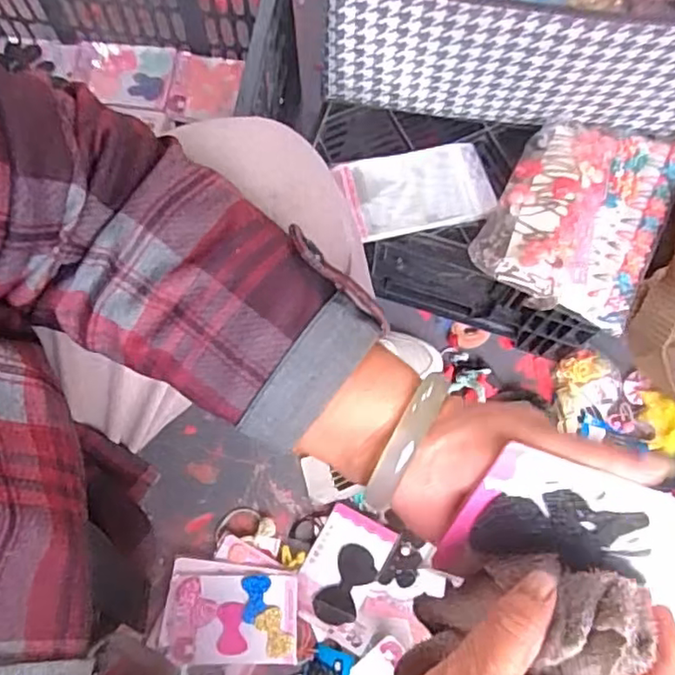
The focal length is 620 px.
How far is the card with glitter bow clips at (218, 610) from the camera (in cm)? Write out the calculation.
Edge pixels: (160, 617), (297, 617)
Real span: about 15.6 cm
Apparent span = 297 - 160 = 137 px
Distance = focal length * real span / apparent span = 620 * 15.6 / 137 = 70.6 cm
